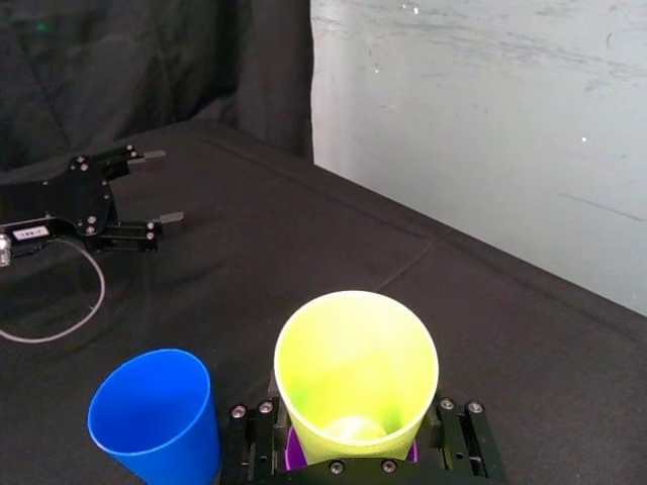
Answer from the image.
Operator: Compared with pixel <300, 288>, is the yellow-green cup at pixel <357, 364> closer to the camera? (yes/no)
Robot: Yes
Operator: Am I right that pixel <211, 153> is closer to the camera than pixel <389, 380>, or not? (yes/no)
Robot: No
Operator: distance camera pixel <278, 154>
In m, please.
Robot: 0.653
